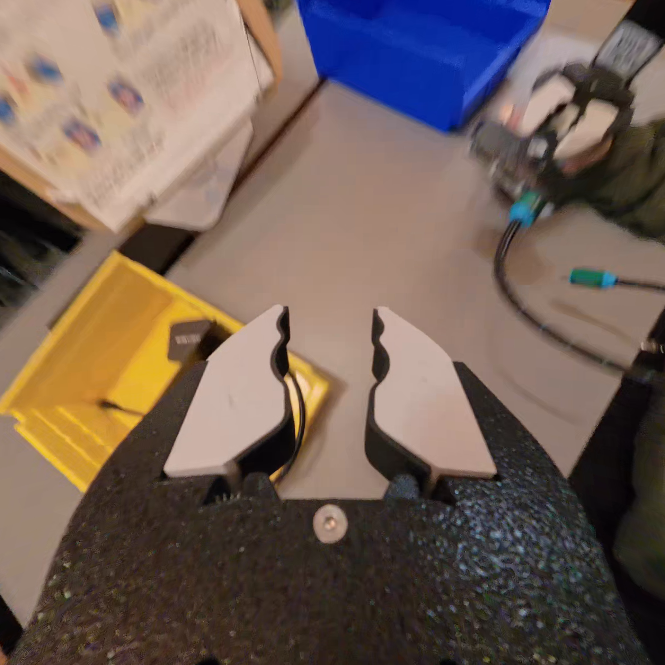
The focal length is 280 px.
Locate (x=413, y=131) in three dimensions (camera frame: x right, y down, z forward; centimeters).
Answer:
(12.7, -31.4, 43.7)

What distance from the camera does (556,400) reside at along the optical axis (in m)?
0.320

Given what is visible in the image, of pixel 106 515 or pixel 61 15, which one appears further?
pixel 61 15

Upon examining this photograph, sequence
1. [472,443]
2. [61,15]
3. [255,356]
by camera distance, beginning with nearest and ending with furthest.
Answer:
[472,443] < [255,356] < [61,15]

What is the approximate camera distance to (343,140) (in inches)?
17.81

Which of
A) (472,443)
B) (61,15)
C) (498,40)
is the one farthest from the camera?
(498,40)

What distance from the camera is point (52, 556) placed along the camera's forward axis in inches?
14.10

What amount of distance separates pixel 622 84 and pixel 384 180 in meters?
0.254

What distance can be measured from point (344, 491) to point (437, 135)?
0.520 metres

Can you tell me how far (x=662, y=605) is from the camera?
0.274 metres

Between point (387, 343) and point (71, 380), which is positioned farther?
point (71, 380)

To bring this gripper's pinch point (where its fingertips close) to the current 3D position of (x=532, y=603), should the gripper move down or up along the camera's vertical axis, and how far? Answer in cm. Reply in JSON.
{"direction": "down", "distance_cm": 5.0}

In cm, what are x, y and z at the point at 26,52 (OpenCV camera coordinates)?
(-27.7, -25.4, 25.3)

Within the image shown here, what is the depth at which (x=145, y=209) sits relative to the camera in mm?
347

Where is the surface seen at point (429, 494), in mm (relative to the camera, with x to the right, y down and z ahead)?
(23, 38, 65)

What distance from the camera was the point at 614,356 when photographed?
0.322 meters

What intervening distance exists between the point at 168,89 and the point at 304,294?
276mm

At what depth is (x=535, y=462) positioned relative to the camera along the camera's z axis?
0.063 m

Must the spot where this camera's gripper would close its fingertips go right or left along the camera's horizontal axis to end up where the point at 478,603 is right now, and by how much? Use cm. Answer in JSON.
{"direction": "right", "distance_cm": 2.2}

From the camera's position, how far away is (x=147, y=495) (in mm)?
57

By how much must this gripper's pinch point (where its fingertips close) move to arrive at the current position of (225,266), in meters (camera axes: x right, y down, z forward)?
(-0.162, -0.090, 0.283)

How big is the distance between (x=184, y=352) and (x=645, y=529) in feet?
1.764

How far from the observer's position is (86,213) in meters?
0.319

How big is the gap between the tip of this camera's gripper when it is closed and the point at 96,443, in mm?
358

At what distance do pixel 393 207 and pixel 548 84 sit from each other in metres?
0.192

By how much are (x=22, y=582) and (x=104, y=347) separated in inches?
12.36

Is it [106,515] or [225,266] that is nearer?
[106,515]
